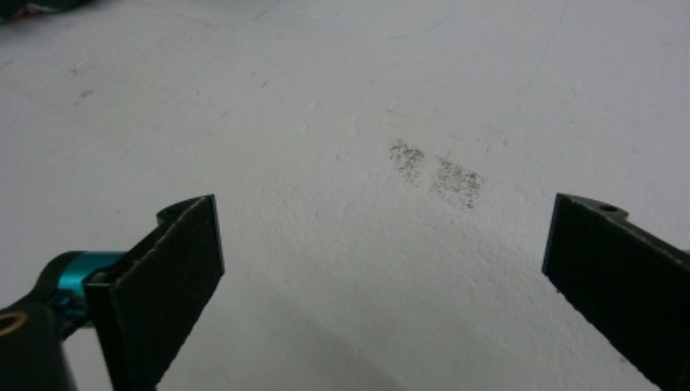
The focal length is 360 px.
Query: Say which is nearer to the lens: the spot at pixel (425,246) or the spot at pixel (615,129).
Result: The spot at pixel (425,246) is nearer.
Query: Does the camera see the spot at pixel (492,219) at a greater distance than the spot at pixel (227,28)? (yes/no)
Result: No
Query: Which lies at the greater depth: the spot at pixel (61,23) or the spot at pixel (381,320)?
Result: My answer is the spot at pixel (61,23).
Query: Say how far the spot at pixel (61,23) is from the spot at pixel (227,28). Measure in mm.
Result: They're about 159 mm apart.
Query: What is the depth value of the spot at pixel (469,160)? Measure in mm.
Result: 178 mm or so.
